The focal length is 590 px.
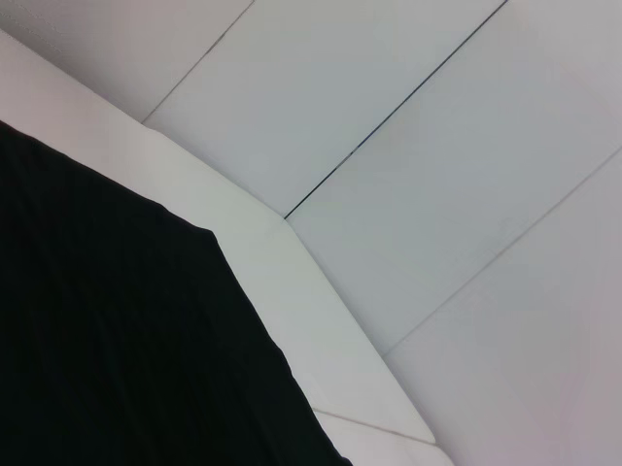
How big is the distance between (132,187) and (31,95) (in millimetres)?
152

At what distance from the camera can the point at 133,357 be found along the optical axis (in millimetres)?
451

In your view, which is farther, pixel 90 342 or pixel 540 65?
pixel 540 65

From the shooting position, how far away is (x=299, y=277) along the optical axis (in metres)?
1.02

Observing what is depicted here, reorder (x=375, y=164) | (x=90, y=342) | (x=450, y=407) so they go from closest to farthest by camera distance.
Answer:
(x=90, y=342) < (x=450, y=407) < (x=375, y=164)

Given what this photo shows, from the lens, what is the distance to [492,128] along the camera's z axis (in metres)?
1.09

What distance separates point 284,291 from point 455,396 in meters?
0.34

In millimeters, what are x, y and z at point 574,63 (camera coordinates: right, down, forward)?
(473, -304, 1046)

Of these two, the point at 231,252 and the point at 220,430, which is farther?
the point at 231,252

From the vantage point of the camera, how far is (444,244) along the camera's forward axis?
1.06 meters

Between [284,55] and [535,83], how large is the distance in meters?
0.45

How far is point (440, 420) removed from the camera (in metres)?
0.97

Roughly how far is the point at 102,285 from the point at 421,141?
0.81 metres

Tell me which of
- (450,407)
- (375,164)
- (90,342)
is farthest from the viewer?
(375,164)

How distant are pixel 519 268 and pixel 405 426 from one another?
1.058ft

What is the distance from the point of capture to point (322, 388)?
72.0cm

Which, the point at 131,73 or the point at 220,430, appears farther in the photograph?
the point at 131,73

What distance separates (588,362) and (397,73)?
2.078 ft

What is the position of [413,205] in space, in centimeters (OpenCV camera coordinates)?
(20.8, -6.0, 112.7)

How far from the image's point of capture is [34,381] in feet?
1.16

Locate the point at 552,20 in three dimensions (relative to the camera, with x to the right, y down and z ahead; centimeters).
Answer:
(45.5, -39.7, 109.7)

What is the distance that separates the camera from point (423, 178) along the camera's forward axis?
1.13 m

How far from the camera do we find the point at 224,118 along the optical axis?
1.06 meters
